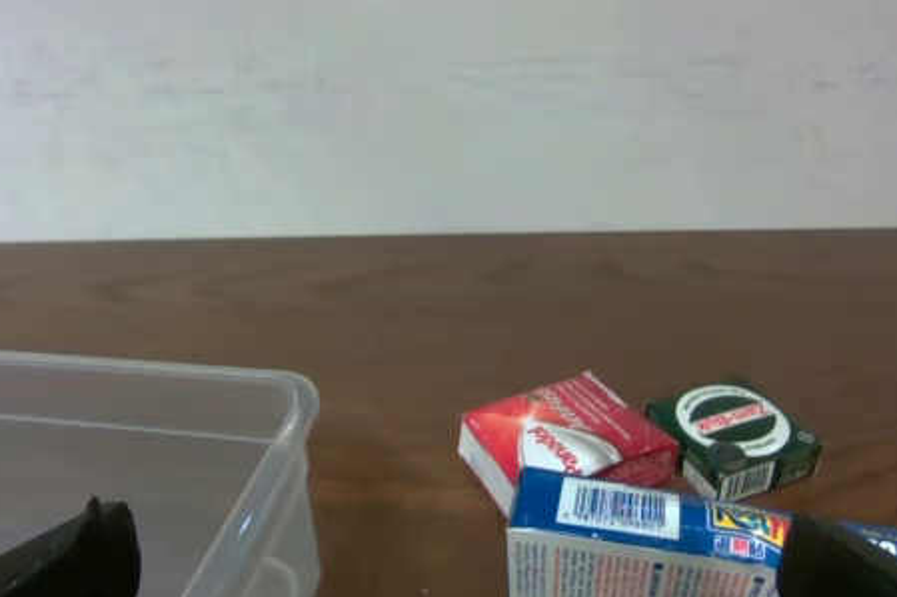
**Looking at the image, how far left or right of the fingertips is the blue-and-white box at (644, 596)?
[1] left by 5.3 centimeters
[2] right by 5.3 centimeters**
2

**Up or down relative to the camera picture to get the arm pointing at the blue-and-white box?
[1] up
[2] down**
2

**Along the approach direction, how far is the blue-and-white box past the fingertips?
[1] 6.3 centimeters
[2] 12.2 centimeters**
1

